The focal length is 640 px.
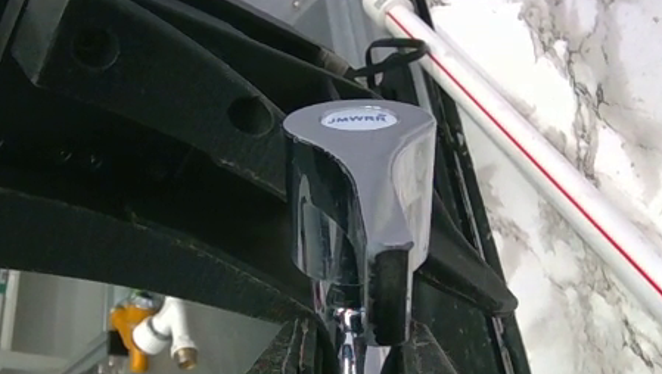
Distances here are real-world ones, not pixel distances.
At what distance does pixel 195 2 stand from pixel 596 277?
28.4cm

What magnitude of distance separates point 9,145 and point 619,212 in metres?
0.303

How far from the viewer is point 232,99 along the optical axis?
0.139 m

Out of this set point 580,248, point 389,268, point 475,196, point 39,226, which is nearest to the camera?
point 389,268

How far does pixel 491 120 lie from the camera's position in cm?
42.0

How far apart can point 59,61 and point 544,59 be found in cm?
37.5

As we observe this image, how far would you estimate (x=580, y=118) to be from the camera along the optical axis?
0.399 meters

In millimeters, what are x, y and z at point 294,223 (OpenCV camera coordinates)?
(-7, 7, 127)

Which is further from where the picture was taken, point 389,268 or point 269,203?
point 269,203

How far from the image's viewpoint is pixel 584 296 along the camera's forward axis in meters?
0.358

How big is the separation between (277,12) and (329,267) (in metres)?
0.680

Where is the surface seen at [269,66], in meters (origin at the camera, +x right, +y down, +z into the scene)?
(-0.015, -0.029, 0.164)

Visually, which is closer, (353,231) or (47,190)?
(353,231)

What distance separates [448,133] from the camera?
0.489 m

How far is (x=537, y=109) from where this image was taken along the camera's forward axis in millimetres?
428

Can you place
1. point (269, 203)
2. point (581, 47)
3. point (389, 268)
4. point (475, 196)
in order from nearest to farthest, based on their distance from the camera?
point (389, 268), point (269, 203), point (581, 47), point (475, 196)

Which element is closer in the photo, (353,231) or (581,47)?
(353,231)

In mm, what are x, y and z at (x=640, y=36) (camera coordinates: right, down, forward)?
(189, -92, 385)

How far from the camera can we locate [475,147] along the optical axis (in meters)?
0.462

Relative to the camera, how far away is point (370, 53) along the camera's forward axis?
1.761 feet

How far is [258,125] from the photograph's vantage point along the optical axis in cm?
14.4

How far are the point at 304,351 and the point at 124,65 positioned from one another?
6.5 cm

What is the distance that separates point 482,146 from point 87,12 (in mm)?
367
